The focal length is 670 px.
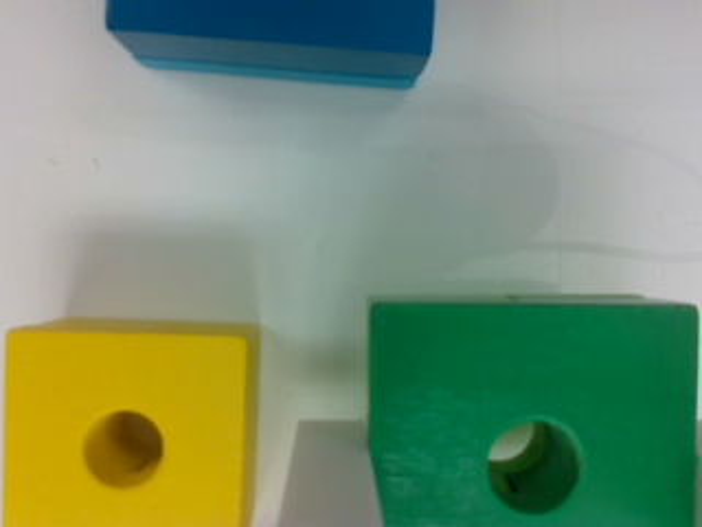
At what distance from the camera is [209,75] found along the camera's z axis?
16.7 centimetres

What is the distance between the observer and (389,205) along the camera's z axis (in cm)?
16.9

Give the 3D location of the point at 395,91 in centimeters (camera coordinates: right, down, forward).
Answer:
(1.1, -4.3, 16.9)

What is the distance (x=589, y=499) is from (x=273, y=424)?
7.7 centimetres

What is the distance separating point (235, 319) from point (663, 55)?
0.415 feet

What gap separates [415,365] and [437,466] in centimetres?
1.9

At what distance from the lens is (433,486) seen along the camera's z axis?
4.92 inches

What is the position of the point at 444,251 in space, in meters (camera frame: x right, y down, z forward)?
(0.023, -0.003, 0.170)

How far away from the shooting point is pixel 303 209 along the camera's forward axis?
0.553 ft

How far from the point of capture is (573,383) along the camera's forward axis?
124 mm

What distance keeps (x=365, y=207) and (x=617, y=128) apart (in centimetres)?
6.7

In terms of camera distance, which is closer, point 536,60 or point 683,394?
point 683,394

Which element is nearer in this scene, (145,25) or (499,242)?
(145,25)

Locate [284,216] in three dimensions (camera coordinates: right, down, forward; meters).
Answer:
(-0.017, -0.011, 0.169)

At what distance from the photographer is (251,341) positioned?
15.1 cm

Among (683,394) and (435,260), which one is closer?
(683,394)

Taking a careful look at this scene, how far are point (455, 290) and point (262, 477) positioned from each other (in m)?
0.07

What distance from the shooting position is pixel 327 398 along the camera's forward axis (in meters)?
0.17

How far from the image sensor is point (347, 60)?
0.15m

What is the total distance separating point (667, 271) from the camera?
0.565 feet

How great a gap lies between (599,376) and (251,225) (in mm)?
89
